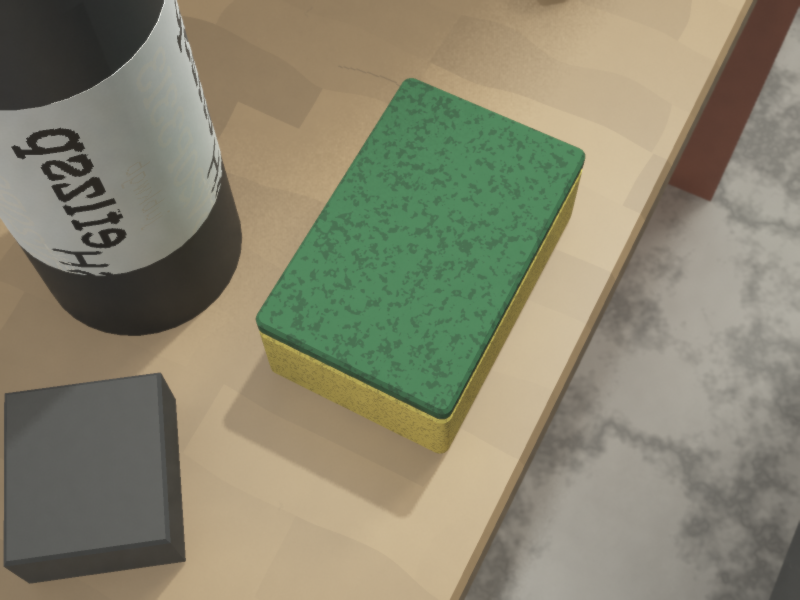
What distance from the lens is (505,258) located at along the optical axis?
1.007ft

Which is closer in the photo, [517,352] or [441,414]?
[441,414]

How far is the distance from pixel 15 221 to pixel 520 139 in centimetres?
13.5

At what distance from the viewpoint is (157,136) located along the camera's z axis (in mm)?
264

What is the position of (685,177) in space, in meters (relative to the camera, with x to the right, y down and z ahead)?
(0.325, -0.140, 1.330)

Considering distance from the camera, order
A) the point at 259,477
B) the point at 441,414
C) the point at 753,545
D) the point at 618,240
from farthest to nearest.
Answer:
1. the point at 753,545
2. the point at 618,240
3. the point at 259,477
4. the point at 441,414

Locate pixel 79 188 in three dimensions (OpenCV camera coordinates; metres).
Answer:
(-0.072, -0.025, 0.263)

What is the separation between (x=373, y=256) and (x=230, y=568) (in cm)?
9.1

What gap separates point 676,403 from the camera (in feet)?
4.083

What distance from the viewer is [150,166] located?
269 millimetres

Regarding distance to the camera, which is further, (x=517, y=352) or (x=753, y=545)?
(x=753, y=545)

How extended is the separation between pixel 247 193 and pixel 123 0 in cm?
13.4

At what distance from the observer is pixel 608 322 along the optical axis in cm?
128.5

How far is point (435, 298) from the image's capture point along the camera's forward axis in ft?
0.992

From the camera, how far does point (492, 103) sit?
370mm

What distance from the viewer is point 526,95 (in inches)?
14.60

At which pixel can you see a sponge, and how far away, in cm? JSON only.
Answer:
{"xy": [421, 263], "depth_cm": 30.7}
